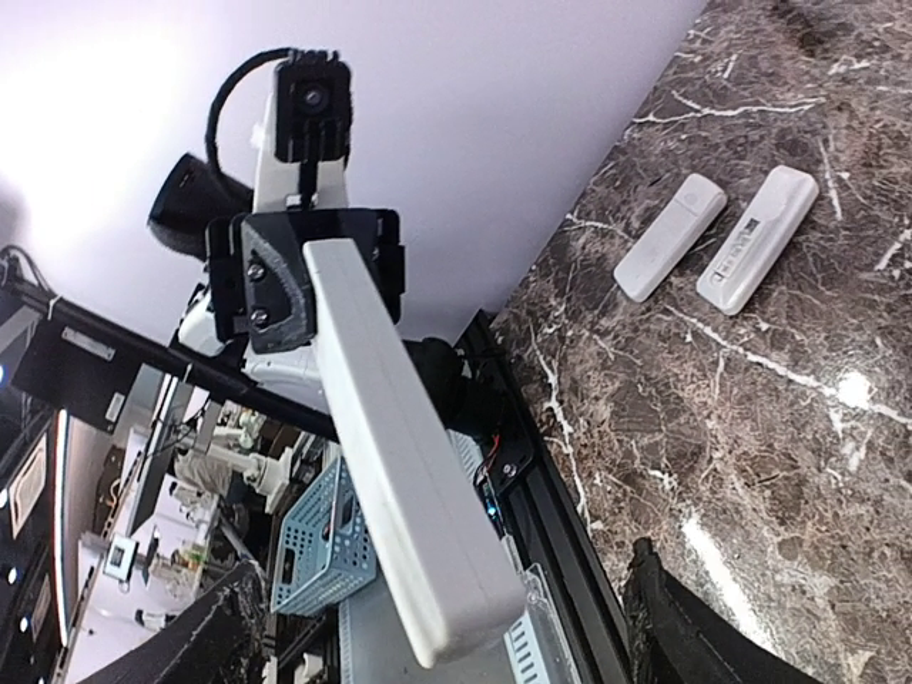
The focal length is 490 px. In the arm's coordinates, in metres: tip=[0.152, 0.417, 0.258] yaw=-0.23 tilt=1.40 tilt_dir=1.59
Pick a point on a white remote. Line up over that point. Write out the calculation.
White remote: pixel (738, 267)
Going straight down, the gripper lands at: (444, 590)
Gap right in the picture: about 0.065 m
Gap up in the picture: about 0.239 m
Picture right, in the arm's axes = (cos(yaw), sin(yaw)) = (cos(-0.23), sin(-0.23)) = (0.974, -0.228)
Picture up, in the arm's axes = (-sin(yaw), cos(yaw)) = (0.228, 0.974)
Move = gap right * picture right + gap up * picture up = 0.065 * (0.974, -0.228) + 0.239 * (0.228, 0.974) = (0.118, 0.218) m
Target = tip + move = (0.152, 0.417) + (0.118, 0.218) = (0.270, 0.635) m
Distance to move = sqrt(0.118^2 + 0.218^2) = 0.248 m
Lined up before the move (within 0.02 m)? 0.248 >= 0.02, so no
